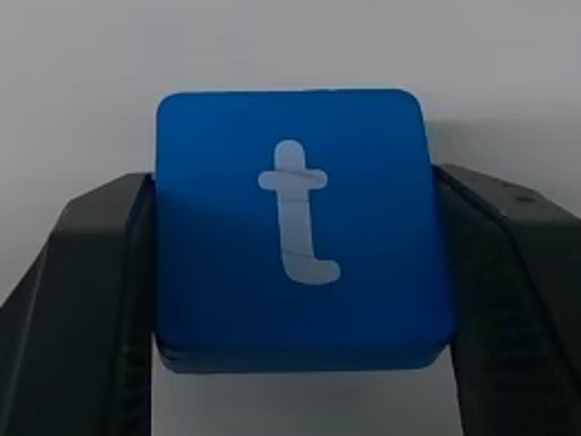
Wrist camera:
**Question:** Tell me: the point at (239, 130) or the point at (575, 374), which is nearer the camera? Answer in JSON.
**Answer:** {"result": "point at (575, 374)"}

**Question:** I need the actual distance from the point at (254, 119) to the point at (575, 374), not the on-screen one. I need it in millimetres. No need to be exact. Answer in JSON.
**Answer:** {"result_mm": 46}

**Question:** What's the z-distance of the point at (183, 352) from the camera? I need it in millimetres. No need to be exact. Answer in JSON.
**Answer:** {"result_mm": 89}

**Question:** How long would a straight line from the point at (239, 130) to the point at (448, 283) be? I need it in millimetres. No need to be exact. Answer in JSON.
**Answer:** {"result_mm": 28}

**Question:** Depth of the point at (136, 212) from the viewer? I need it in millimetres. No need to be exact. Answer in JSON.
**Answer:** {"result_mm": 85}

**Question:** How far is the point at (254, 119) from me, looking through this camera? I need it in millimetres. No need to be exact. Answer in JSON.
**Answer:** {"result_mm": 99}

